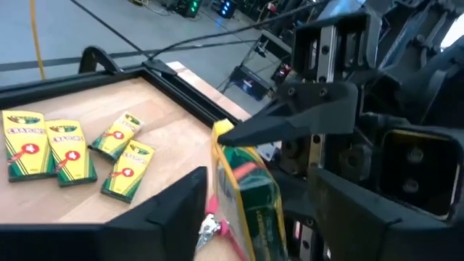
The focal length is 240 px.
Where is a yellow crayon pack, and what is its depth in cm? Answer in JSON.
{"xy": [31, 164], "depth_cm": 24.5}
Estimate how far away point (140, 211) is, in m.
0.065
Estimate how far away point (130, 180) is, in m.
0.292
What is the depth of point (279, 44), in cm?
104.1
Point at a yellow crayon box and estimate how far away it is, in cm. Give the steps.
Pixel: (121, 183)
Edge pixels: (114, 164), (141, 177)
Apparent span = √((141 − 114)² + (177 − 164)²) = 30 px
Physical span ≈ 3.7 cm
Depth = focal length × physical span / apparent span = 240 × 3.7 / 30 = 29.6 cm
